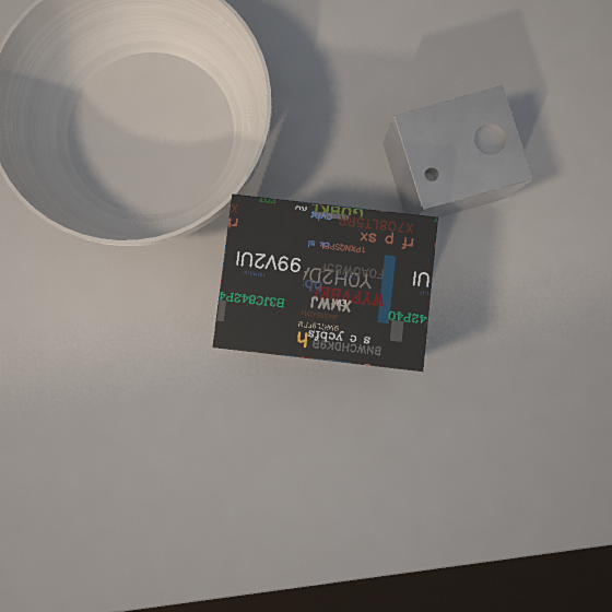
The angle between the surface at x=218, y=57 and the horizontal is 41 deg.
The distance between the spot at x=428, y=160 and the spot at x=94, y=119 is 22.8 cm.
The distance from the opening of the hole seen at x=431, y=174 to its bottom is 0.9 cm.
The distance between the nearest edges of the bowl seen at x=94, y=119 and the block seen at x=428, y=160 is 7.5 cm.
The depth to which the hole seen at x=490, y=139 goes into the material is 0.4 cm.
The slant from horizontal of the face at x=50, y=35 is 63 deg.
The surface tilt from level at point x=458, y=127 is 0 deg.
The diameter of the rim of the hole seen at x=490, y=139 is 1.9 cm.
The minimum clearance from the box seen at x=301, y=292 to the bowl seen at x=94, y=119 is 0.5 cm.
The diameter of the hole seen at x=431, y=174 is 0.9 cm.
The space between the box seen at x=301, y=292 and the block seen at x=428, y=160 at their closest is 1.0 cm.
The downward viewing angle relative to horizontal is 86 deg.
